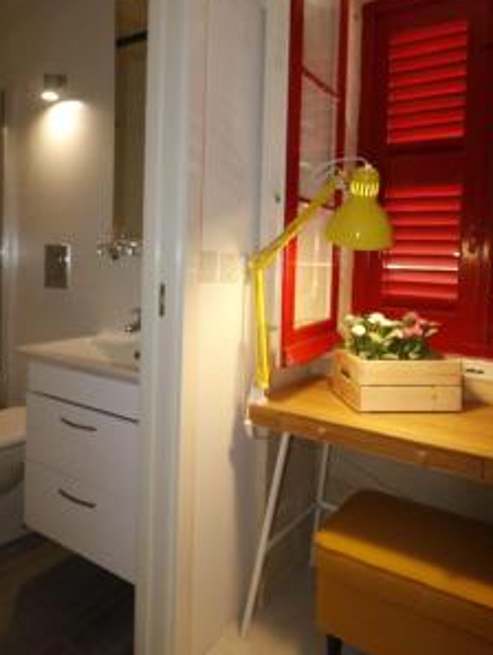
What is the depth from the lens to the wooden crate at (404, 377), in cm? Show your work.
Edge pixels: (329, 379), (463, 389)
Real span across the view ~ 38.4 cm
Span in the image = sqrt((463 - 329)**2 + (389 - 379)**2) = 134 px
Focal length ~ 500 px
Depth = focal length * real span / span in the image = 500 * 38.4 / 134 = 143.3 cm
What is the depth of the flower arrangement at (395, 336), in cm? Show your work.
Edge pixels: (341, 332), (437, 334)
Real span across the view ~ 29.0 cm
Span in the image = sqrt((437 - 341)**2 + (334 - 332)**2) = 96 px
Depth = focal length * real span / span in the image = 500 * 29.0 / 96 = 151.0 cm
